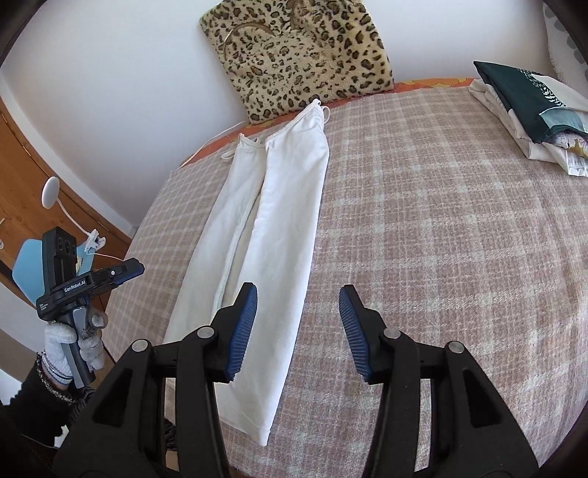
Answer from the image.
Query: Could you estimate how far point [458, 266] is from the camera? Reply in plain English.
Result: 15.9 cm.
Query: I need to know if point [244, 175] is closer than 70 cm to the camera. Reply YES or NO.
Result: YES
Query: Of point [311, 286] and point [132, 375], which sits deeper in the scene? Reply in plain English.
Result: Probably point [311, 286].
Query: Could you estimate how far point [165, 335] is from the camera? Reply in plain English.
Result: The camera is 26.2 cm from point [165, 335].
